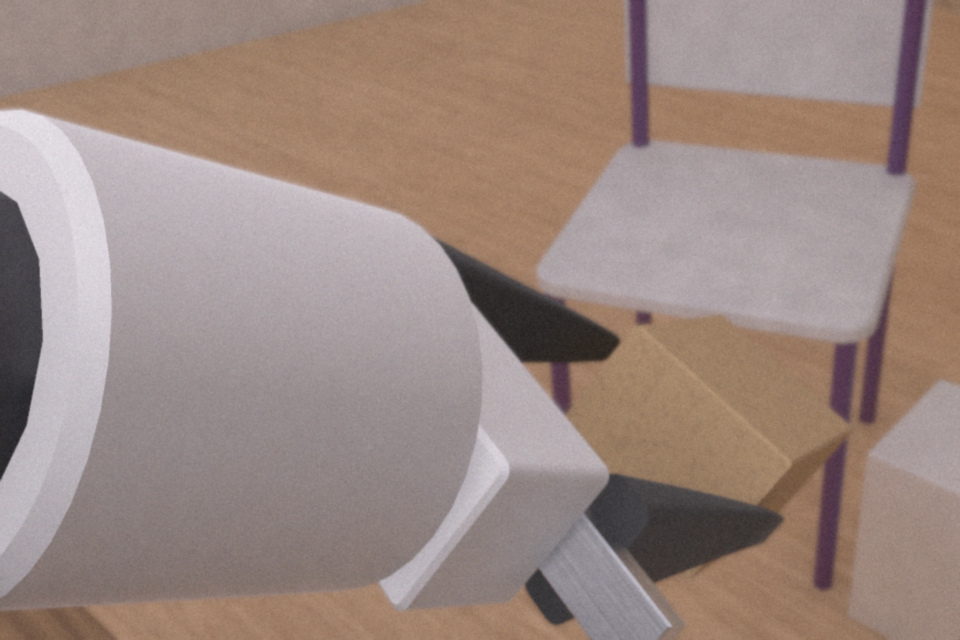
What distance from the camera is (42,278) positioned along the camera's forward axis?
0.162 m

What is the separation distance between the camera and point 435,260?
21.4 centimetres

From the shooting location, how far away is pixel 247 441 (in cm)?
17.2

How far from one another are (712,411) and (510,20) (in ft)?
11.222

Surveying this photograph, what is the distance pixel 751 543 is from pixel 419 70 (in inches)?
123.86

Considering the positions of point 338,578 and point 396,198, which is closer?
point 338,578

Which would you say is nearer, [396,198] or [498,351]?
[498,351]

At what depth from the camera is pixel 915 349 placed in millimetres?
2121

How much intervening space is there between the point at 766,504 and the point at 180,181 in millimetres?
195

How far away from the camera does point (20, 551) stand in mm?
159

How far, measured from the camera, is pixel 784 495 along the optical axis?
336 millimetres

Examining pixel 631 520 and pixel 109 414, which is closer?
pixel 109 414

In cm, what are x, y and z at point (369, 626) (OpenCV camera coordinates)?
(-15.8, 43.8, 171.7)

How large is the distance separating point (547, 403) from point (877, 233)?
4.758 ft

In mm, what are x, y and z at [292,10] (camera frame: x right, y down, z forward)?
(-571, -942, 3657)

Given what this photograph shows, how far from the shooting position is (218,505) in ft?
0.568

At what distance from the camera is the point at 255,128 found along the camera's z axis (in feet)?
10.290

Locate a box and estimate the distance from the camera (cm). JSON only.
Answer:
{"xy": [706, 415], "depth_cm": 30.2}
